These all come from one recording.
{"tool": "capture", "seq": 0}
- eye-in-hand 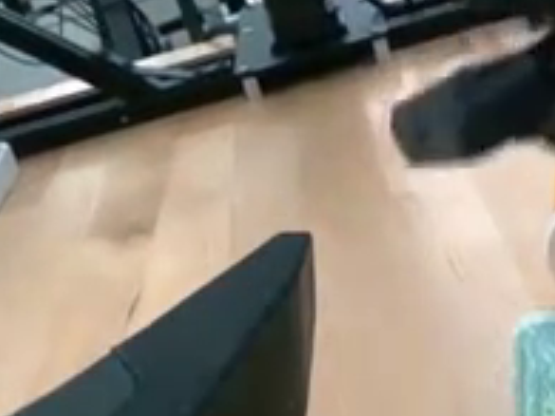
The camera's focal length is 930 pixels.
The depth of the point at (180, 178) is 25.7 inches.
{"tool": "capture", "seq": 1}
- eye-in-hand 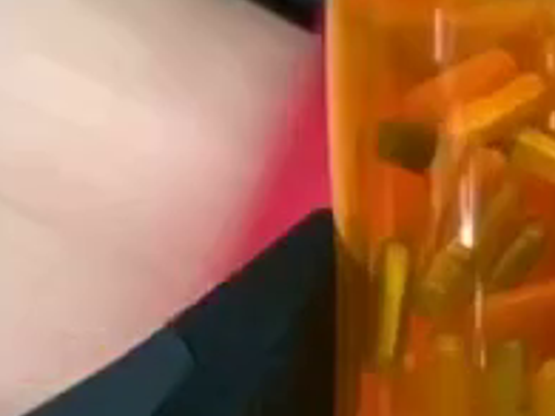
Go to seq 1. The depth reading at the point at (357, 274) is 3.4 inches.
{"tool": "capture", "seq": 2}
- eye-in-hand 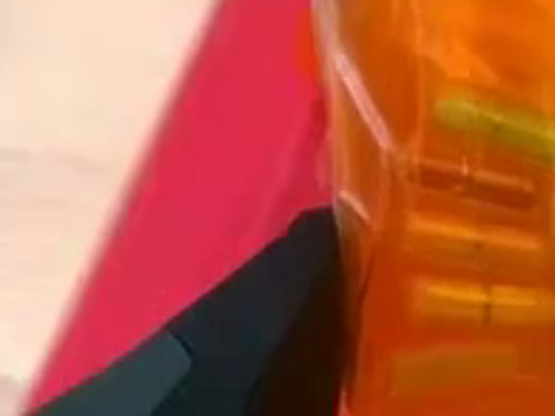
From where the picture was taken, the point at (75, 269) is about 8.2 inches away.
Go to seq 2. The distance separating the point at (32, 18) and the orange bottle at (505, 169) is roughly 6.8 inches.
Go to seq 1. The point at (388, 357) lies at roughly 3.3 inches from the camera.
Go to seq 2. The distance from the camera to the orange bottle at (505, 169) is 3.2 inches.
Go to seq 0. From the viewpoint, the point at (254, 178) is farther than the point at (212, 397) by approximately 21.4 inches.
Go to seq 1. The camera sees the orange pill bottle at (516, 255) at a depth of 3.1 inches.
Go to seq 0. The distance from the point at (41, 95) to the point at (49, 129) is 3.0 inches.
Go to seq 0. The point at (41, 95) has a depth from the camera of 33.5 inches.
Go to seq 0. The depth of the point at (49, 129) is 31.0 inches.
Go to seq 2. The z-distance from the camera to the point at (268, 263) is 3.7 inches.
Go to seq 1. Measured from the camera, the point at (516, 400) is 3.1 inches away.
